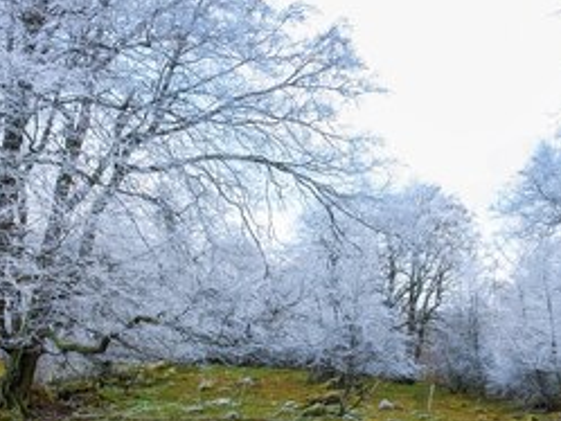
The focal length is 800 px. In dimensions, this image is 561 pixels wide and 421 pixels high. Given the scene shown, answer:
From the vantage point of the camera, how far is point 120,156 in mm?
12854

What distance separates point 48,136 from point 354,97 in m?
5.14

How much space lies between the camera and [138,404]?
852 inches

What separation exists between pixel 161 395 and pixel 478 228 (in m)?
29.7

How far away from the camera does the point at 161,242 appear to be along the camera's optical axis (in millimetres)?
13694

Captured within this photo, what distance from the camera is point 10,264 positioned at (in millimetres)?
11645

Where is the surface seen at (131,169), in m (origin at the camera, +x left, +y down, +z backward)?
(2.35, -0.66, -13.11)

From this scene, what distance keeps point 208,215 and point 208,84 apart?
2242mm

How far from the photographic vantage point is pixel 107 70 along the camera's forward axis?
43.5ft

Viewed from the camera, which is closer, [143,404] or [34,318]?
[34,318]

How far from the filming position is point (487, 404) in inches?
1674

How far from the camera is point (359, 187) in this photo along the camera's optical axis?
14.0m

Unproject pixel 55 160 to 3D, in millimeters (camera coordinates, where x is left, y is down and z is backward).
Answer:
(3410, -764, -12639)

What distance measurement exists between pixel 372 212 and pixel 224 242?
269 cm

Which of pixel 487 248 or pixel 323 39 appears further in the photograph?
pixel 487 248

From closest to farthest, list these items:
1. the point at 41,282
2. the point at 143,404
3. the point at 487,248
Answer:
1. the point at 41,282
2. the point at 143,404
3. the point at 487,248

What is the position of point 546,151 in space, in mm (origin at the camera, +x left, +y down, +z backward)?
(-6747, -1486, -19590)

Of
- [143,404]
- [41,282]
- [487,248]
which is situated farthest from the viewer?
[487,248]

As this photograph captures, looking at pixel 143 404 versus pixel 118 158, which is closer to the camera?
pixel 118 158

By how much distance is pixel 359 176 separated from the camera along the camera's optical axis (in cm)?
1387

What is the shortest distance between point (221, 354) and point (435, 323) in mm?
37475

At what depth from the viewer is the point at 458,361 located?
4716 cm

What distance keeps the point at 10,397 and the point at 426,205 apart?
32.8 m
